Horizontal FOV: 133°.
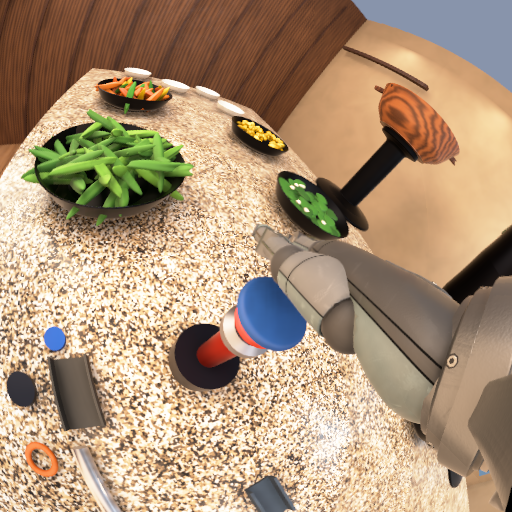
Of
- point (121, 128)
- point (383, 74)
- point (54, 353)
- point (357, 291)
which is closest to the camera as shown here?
point (357, 291)

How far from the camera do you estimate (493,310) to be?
3.0 cm

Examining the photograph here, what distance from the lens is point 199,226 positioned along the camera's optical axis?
19.69 inches

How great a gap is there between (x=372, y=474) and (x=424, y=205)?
73.60 inches

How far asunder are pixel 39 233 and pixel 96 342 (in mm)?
238

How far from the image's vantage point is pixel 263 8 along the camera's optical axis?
1150mm

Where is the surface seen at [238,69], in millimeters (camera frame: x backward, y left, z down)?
(-1739, 185, -1974)

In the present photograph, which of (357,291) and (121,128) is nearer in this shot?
(357,291)

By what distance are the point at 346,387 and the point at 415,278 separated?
49.9 centimetres

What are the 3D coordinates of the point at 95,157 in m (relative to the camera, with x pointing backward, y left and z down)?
(-0.302, 0.296, -0.182)

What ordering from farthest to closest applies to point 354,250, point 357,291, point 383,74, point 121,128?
point 383,74
point 121,128
point 354,250
point 357,291

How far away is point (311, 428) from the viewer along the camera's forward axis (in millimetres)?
327

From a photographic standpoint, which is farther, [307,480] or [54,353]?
[307,480]

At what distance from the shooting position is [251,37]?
1.435m

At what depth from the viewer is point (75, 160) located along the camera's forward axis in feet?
0.927

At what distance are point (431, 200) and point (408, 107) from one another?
1.076 metres

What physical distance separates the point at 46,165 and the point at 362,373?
869 millimetres

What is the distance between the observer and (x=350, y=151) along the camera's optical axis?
193.3 centimetres

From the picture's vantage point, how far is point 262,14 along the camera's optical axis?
47.75 inches

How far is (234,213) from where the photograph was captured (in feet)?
1.972

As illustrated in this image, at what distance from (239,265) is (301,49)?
270.0 cm

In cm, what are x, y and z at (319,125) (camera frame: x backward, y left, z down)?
(-218.0, -73.9, -151.9)

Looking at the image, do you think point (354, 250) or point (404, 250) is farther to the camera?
point (404, 250)
